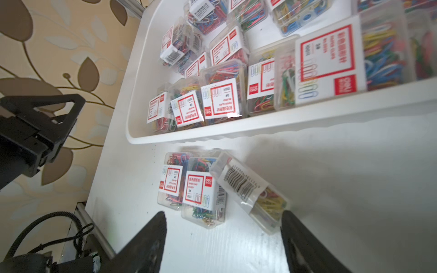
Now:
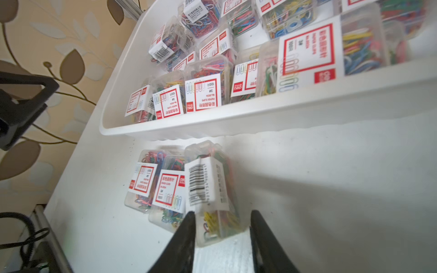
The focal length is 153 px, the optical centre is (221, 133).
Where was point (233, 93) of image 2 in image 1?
[249, 96]
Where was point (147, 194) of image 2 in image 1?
[176, 194]
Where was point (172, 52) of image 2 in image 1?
[182, 54]
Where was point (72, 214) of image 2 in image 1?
[110, 210]
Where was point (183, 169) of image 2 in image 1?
[207, 170]
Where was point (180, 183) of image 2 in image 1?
[207, 183]
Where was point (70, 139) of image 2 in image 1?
[96, 142]
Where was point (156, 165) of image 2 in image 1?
[181, 167]
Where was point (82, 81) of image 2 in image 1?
[98, 87]
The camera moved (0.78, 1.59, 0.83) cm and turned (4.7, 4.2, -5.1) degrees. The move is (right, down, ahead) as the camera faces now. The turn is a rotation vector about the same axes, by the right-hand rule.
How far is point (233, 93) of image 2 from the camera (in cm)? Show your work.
In image 1: (249, 96)
Lens distortion: small
Without the rotation = (249, 96) rotated by (-4.7, -4.2, 5.1) degrees = (240, 111)
Disparity in y = 111 - 93 = 18 px
Pixels from centre = 111 - 133 = -22 px
Depth = (focal length · move down - pixels from centre · move ahead) / disparity = (153 · 1.59 - (-22) · 0.83) / 18 = (243.27 - (-18.26)) / 18 = 261.53 / 18 = 14.5 cm
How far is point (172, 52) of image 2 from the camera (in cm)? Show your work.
In image 1: (182, 54)
Lens distortion: small, but non-square pixels can throw off triangulation
Estimated depth ≈ 25.0 cm
